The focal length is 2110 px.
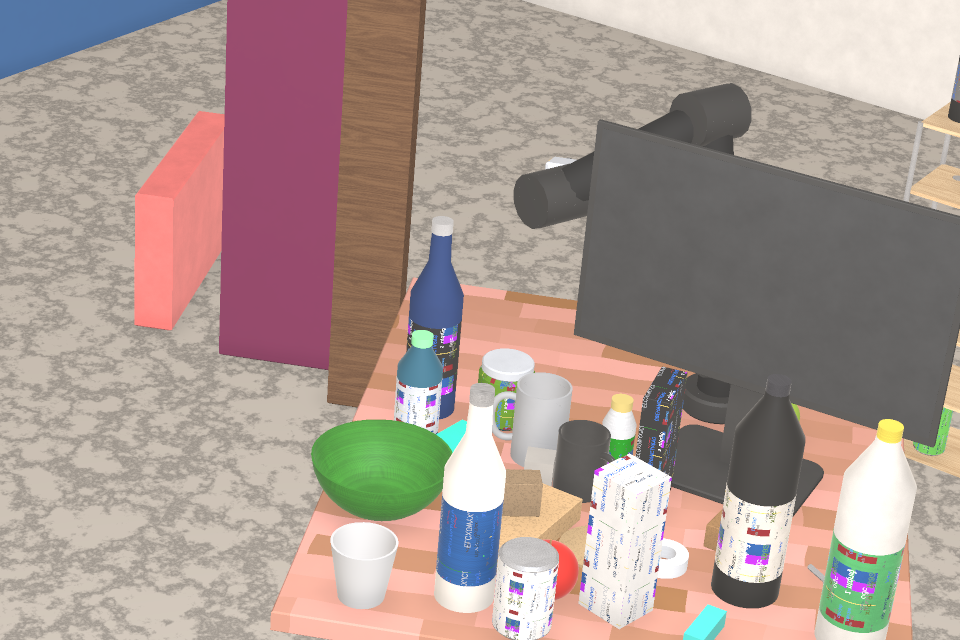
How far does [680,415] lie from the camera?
2860 mm

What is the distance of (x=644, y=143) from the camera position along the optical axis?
283.4 centimetres

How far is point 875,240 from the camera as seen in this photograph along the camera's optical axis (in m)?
2.728

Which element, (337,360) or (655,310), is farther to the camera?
(337,360)

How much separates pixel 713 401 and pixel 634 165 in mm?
423

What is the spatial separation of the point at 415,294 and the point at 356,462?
0.854 ft

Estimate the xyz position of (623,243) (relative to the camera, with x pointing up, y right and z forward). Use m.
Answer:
(0.106, 0.198, 2.910)

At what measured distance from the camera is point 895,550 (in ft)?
8.345

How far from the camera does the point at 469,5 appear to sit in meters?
6.564

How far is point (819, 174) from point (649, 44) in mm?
984

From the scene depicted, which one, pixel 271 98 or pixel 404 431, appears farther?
pixel 271 98

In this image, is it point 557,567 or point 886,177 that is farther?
point 886,177

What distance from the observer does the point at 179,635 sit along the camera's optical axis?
3598 millimetres

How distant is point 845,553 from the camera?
2.554 m

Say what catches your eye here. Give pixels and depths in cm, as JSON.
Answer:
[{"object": "bottle", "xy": [439, 308], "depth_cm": 295.7}, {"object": "box", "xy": [624, 540], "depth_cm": 257.1}]

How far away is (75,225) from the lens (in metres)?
4.970

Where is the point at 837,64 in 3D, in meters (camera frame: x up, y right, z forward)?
(0.740, 1.036, 6.101)

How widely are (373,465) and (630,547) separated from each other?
463 millimetres
